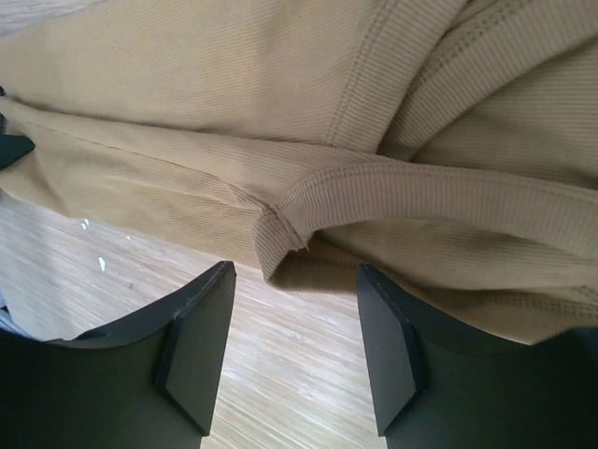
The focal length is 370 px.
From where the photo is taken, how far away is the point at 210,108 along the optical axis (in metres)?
0.216

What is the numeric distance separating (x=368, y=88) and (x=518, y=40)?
0.181 feet

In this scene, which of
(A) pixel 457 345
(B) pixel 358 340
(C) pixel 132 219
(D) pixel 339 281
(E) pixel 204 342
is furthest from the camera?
(C) pixel 132 219

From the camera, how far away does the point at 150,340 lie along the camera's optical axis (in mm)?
67

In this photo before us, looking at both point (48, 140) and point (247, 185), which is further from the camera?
point (48, 140)

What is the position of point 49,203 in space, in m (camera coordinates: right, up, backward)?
(-0.223, 0.018, -0.321)

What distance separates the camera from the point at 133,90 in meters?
0.248

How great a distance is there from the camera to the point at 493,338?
74mm

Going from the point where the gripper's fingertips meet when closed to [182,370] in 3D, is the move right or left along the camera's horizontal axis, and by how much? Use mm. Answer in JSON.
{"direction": "left", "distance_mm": 24}

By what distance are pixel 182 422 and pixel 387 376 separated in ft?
0.169

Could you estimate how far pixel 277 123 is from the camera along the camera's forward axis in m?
0.192

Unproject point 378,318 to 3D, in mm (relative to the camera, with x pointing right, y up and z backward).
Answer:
(22, -27, -104)

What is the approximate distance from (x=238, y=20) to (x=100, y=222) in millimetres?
238

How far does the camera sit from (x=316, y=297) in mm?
224

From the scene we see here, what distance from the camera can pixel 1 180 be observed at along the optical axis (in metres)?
0.326

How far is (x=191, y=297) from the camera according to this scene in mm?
98

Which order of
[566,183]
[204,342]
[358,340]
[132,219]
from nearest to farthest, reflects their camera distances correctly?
[204,342], [566,183], [358,340], [132,219]

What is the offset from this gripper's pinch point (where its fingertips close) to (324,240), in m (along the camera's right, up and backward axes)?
(0.015, 0.009, -0.040)

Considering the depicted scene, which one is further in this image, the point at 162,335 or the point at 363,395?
the point at 363,395

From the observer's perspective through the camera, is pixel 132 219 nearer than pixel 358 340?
No

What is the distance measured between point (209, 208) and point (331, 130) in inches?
4.07

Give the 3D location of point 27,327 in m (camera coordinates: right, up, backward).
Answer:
(-0.440, -0.167, -0.583)

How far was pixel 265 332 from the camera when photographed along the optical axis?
0.262 metres

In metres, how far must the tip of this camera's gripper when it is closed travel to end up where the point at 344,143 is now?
0.062

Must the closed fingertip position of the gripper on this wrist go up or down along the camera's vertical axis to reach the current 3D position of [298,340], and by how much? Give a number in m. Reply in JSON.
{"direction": "down", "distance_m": 0.060}

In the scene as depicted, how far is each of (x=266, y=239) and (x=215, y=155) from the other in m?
0.059

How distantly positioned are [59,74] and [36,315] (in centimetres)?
41.2
